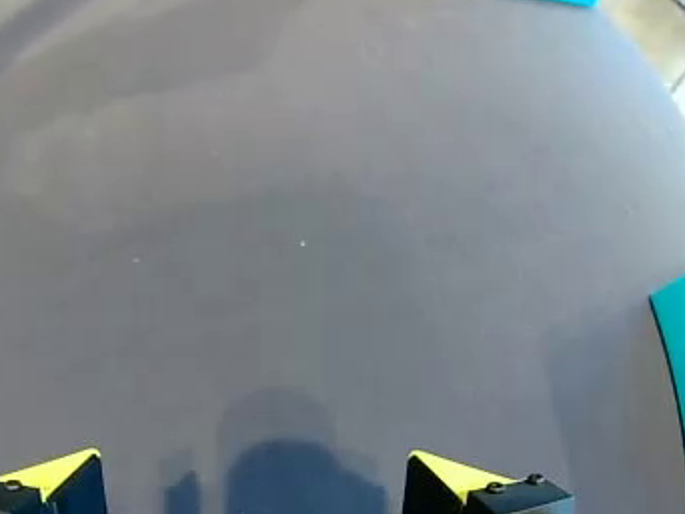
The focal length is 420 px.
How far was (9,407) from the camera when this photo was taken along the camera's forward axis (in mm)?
198

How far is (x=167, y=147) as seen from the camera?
290 mm

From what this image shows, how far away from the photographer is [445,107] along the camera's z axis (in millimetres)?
342

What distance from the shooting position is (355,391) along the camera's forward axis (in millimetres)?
239

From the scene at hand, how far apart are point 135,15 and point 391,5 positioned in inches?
10.74

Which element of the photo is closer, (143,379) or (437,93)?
(143,379)

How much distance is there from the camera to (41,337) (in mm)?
221

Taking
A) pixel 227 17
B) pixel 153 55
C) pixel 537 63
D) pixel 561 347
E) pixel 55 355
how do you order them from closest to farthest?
1. pixel 55 355
2. pixel 561 347
3. pixel 153 55
4. pixel 227 17
5. pixel 537 63

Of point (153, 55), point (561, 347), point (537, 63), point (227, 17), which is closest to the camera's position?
point (561, 347)

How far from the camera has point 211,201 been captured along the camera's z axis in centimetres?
27.6

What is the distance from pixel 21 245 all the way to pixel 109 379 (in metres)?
0.131

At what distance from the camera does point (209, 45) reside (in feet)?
1.125

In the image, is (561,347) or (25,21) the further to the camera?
(25,21)

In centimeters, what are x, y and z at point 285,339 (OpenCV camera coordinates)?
(-3.4, 4.9, 24.6)

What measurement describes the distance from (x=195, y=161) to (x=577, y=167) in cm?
33.0

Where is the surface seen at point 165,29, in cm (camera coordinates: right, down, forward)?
(-16.2, -23.4, 35.0)

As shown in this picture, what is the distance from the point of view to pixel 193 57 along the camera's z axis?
0.334 metres

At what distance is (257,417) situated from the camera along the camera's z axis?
0.225 m

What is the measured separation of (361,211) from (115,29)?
0.325 meters

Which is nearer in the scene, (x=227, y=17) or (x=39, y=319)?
(x=39, y=319)

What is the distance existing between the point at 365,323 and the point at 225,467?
0.394ft

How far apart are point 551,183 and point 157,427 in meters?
0.350

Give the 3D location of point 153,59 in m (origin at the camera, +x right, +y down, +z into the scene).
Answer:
(-0.163, -0.189, 0.330)
